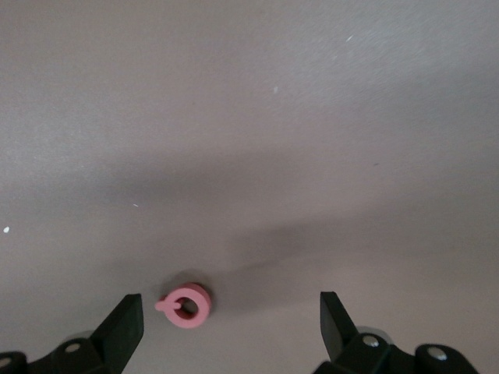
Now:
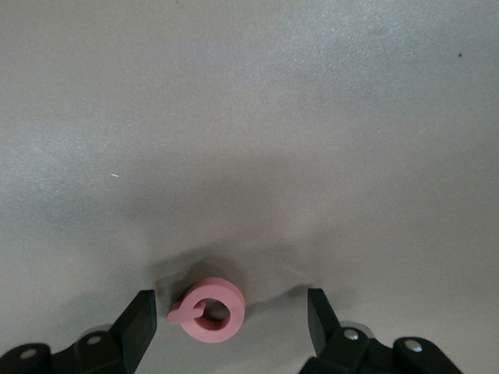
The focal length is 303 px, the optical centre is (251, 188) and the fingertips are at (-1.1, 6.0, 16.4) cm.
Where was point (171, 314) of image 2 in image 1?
[158, 305]
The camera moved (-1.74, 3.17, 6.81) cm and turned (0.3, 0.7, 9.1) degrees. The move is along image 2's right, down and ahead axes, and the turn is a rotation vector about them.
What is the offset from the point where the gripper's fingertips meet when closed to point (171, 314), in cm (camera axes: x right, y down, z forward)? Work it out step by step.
In image 1: (158, 305)
Lens distortion: small
Corrected for the turn = (158, 305) rotated by (-0.3, -0.7, -9.1) degrees = (174, 321)
Shift in y = 321 − 314 = 7 px, too small to triangulate
Depth ≈ 14.9 cm
Right of the camera = (x − centre x) × depth / focal length = (171 − 251) × 14.9 / 303 = -3.9 cm
Down from the camera = (y − centre y) × depth / focal length = (314 − 188) × 14.9 / 303 = 6.2 cm
Offset = (right, down, depth) − fingertips = (-3.9, 6.2, 14.9) − (-1.1, 6.0, 16.4) = (-2.8, 0.2, -1.5) cm
Between the fingers? maybe
